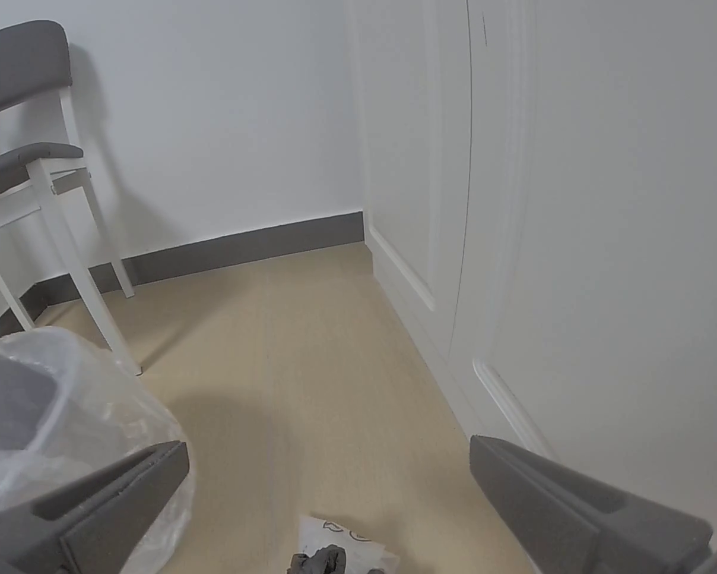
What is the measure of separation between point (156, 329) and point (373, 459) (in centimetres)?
55.6

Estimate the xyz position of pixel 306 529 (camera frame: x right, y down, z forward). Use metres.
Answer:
(-0.048, 0.249, 0.262)

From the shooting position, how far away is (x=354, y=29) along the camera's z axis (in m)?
0.431

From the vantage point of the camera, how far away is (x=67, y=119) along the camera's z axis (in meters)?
0.478

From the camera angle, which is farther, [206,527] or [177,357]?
[177,357]

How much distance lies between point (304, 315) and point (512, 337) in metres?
0.468

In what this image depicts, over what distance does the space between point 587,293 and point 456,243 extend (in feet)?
0.523

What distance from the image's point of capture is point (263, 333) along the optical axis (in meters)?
0.598

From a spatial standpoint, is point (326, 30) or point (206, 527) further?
point (326, 30)

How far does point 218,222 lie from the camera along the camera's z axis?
793 mm

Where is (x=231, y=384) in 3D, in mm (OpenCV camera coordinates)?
(-214, 166, 483)

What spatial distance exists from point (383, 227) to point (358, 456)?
0.382 m

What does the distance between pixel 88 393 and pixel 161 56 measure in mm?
783

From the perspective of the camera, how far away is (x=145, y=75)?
1.809ft

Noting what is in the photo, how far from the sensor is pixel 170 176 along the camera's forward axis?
0.694 meters

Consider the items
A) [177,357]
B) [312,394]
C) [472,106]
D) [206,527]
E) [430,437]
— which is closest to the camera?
[472,106]

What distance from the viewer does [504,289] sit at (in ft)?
0.802

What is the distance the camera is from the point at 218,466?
13.96 inches

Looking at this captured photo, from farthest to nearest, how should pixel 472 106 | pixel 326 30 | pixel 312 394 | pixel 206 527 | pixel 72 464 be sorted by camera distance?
pixel 326 30
pixel 312 394
pixel 206 527
pixel 472 106
pixel 72 464

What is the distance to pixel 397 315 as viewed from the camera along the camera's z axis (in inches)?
24.46

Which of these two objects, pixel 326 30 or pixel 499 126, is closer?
pixel 499 126

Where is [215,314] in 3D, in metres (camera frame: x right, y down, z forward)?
(-0.326, 0.063, 0.659)

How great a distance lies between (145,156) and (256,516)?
82.7cm
